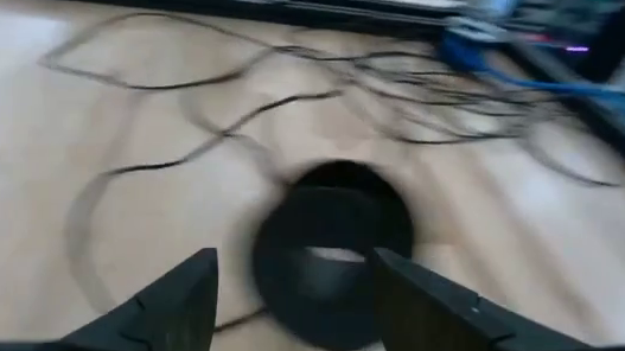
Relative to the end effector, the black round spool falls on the right.
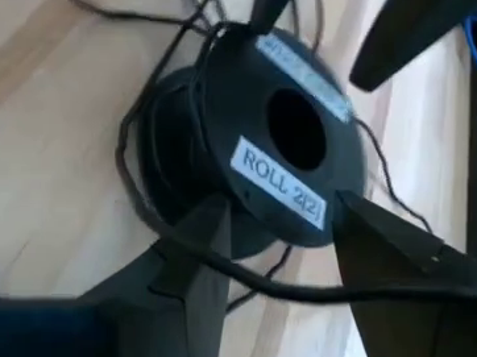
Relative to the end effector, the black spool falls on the left.
